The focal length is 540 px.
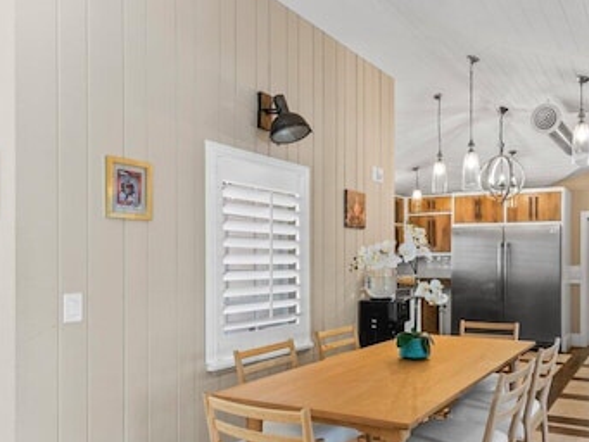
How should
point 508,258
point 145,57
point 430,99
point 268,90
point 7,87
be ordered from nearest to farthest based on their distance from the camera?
point 7,87 → point 145,57 → point 268,90 → point 430,99 → point 508,258

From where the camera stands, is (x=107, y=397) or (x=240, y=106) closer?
(x=107, y=397)

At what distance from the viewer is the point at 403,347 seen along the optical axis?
2832 millimetres

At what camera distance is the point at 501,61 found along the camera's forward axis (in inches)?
158

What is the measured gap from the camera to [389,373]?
2.50m

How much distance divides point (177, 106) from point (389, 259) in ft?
4.43

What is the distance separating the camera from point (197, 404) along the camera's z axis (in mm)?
2993

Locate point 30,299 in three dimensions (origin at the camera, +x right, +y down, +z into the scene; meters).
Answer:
(-1.02, 0.32, 2.38)

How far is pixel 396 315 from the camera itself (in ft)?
13.7

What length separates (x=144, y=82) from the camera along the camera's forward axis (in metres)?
2.84

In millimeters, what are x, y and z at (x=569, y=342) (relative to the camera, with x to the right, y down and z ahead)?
(3911, 1735, 7124)

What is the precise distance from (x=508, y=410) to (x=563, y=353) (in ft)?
18.0

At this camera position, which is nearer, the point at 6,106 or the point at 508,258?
the point at 6,106

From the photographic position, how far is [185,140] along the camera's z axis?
3.01 meters

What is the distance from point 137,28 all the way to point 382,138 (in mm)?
2421

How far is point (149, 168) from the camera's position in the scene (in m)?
2.83

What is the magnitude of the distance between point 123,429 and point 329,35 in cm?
290

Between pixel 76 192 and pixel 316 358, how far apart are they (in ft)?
6.31

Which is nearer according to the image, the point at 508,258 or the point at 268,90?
the point at 268,90

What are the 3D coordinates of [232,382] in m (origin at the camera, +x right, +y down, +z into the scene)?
(-0.34, 0.94, 3.21)

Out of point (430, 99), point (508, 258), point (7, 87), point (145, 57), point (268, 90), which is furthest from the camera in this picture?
point (508, 258)

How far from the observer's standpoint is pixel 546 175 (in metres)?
7.43

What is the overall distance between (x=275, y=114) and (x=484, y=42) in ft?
5.08
